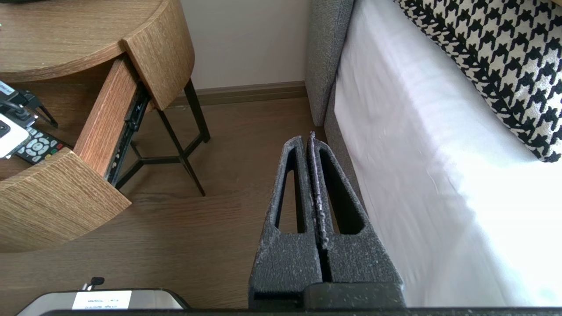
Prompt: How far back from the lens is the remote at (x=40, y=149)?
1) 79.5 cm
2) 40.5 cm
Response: 2

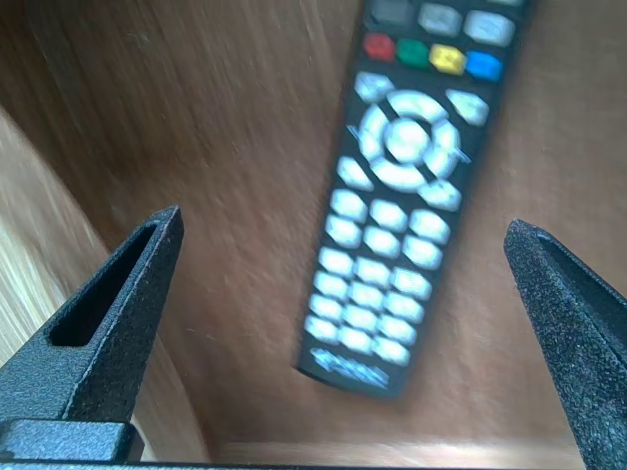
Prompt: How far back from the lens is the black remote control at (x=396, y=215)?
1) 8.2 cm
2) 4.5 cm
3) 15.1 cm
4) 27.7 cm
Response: 3

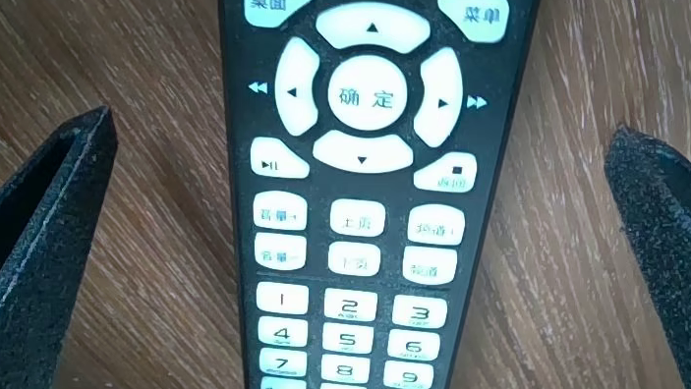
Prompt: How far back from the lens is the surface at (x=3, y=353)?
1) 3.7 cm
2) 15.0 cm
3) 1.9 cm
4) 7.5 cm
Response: 4

